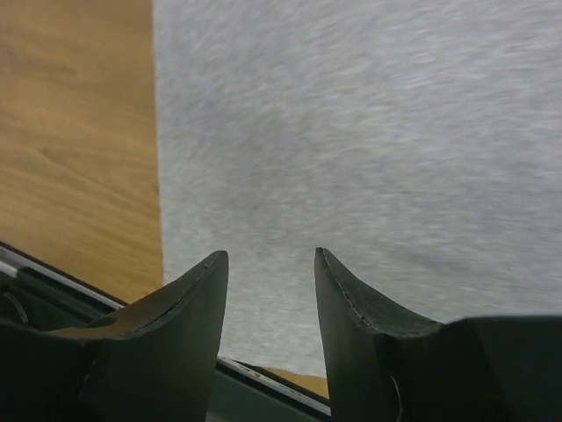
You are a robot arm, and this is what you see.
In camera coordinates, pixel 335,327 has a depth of 4 inches.
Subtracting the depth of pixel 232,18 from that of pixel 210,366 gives -4 inches.
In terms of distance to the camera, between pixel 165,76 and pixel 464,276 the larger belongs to pixel 165,76.
